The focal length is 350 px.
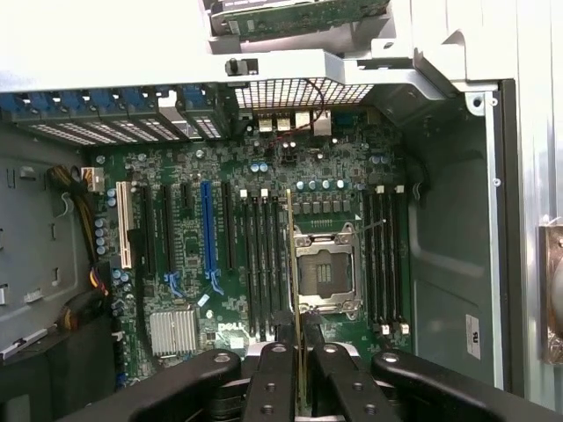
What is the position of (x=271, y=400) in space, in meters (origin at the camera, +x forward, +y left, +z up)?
(0.078, 0.002, -0.042)

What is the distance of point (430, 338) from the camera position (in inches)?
13.10

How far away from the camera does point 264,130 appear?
34.1 centimetres

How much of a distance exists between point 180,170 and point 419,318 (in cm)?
28.9

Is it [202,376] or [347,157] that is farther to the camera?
[347,157]

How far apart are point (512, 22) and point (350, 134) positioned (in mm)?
231

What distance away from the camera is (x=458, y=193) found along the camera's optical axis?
0.272 m

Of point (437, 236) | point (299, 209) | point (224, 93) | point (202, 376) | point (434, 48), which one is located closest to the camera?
point (202, 376)

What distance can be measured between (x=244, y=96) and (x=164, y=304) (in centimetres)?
22.2

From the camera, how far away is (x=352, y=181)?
36.1cm

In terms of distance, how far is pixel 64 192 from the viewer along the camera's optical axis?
30.3 cm

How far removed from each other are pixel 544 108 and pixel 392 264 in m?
0.253

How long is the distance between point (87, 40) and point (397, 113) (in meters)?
0.326

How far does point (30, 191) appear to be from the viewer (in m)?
0.267

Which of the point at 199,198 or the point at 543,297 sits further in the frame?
the point at 543,297

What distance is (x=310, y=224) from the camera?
360mm

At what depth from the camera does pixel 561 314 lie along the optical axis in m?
0.387

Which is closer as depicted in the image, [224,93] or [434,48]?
[434,48]

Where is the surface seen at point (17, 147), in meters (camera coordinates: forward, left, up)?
(0.255, 0.196, 0.051)

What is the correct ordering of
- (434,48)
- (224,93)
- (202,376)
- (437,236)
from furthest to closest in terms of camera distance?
(437,236), (224,93), (434,48), (202,376)

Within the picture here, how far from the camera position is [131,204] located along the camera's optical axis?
0.351 meters

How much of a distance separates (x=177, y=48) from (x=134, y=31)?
0.049m

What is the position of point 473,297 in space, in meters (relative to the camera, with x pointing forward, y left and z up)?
(0.256, -0.144, -0.061)
